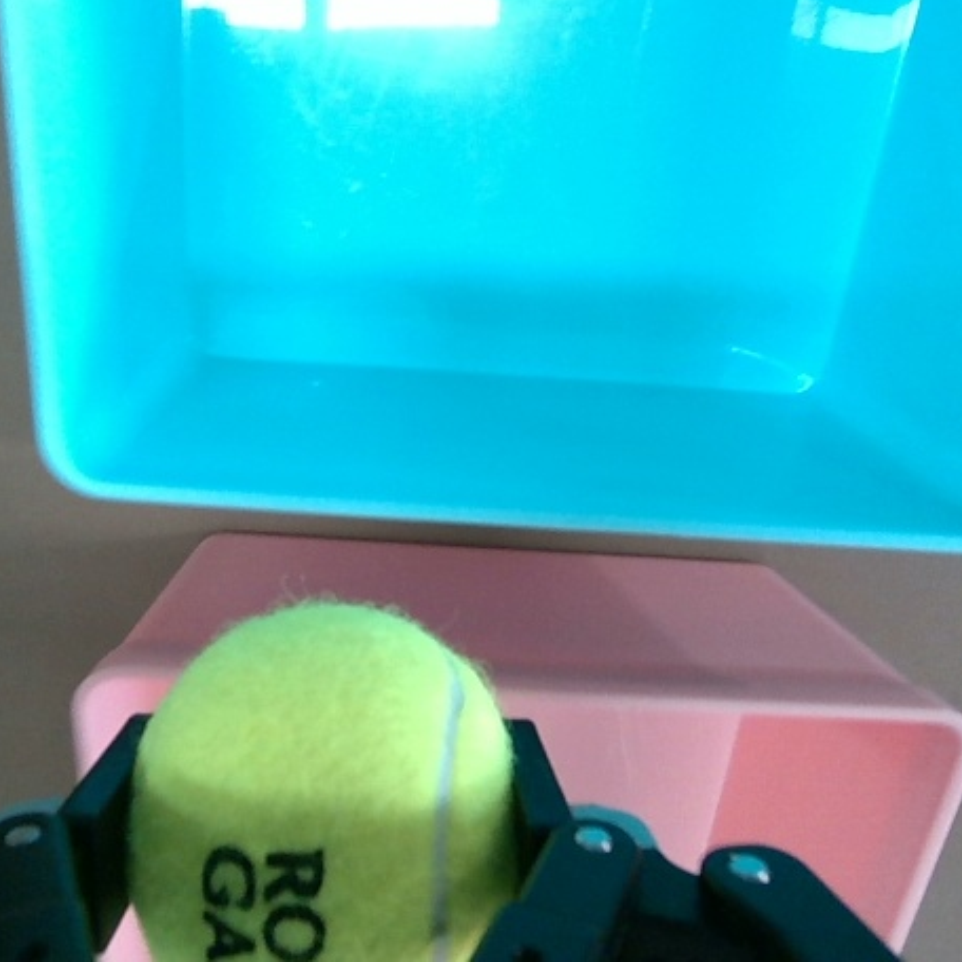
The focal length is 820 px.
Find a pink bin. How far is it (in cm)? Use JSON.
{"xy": [697, 699], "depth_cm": 21.3}
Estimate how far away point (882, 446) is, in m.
0.256
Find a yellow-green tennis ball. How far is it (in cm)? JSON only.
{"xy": [323, 777], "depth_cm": 11.2}
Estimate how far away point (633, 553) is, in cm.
31.1
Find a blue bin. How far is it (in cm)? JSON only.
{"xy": [636, 239], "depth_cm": 26.9}
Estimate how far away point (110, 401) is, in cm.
21.5
